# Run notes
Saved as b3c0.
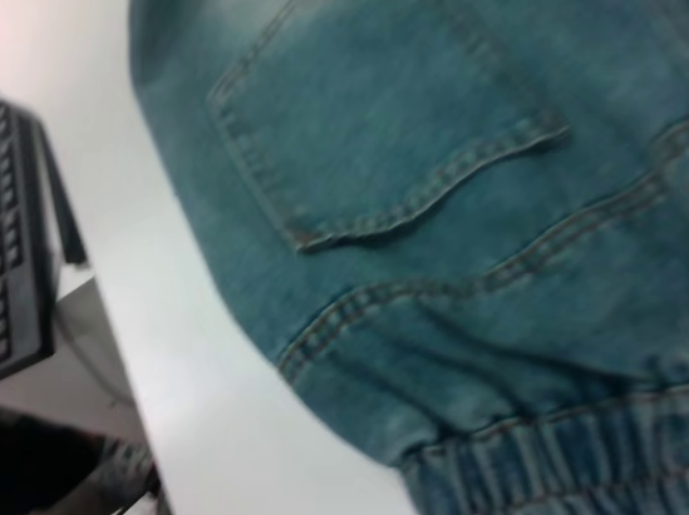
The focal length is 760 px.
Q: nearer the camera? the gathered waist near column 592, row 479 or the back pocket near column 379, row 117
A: The gathered waist.
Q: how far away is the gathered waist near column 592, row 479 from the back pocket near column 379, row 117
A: Approx. 16.1 cm.
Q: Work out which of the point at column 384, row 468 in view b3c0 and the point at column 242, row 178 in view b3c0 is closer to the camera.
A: The point at column 384, row 468 in view b3c0.
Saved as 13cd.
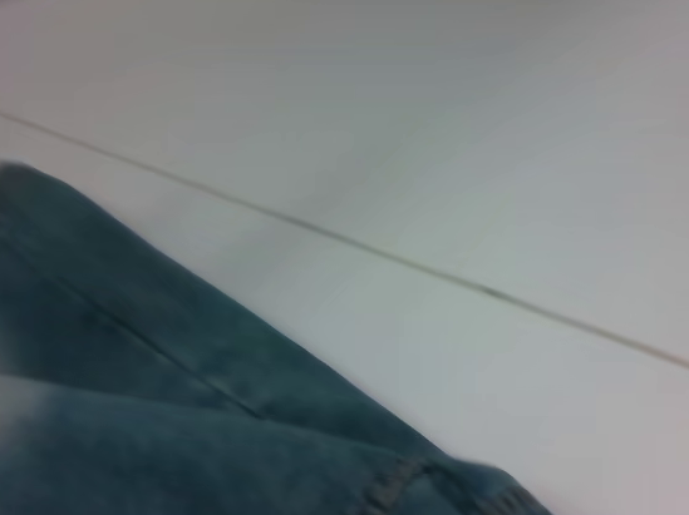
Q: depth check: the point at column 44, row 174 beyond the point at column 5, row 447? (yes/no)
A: Yes.
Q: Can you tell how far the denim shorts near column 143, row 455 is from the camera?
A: Approx. 31.0 cm.
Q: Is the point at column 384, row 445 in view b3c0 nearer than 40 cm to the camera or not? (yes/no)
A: Yes.
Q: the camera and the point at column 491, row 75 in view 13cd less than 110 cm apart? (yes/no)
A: Yes.
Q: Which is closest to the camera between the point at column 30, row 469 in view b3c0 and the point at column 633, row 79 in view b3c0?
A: The point at column 633, row 79 in view b3c0.
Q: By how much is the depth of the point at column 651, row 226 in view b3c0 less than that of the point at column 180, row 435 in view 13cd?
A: 6.2 cm.
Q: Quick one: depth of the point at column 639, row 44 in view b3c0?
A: Approx. 27.6 cm.
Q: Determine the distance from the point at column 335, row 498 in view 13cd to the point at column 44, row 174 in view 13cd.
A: Approx. 36.4 cm.
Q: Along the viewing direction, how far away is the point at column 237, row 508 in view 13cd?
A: Approx. 29.5 cm.
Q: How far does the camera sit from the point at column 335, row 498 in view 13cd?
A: Approx. 28.8 cm.
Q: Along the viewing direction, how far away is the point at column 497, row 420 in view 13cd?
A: Approx. 36.9 cm.
